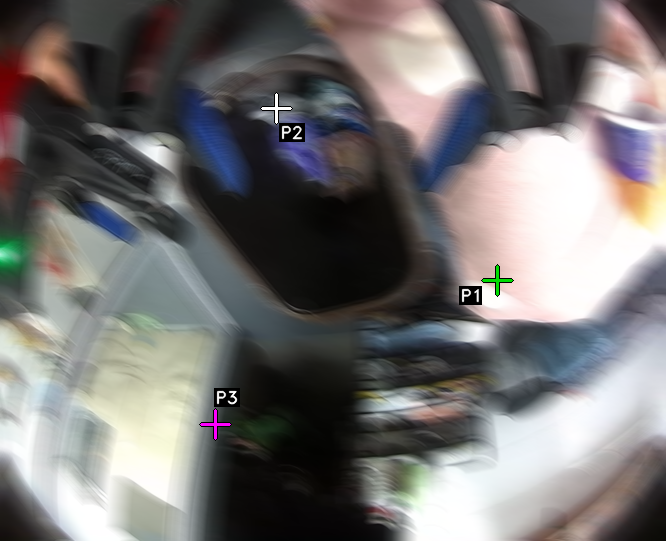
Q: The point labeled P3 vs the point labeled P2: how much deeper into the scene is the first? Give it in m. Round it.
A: around 0.69 m
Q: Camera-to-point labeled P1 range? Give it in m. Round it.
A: around 0.24 m
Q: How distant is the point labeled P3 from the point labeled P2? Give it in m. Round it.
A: around 1.44 m
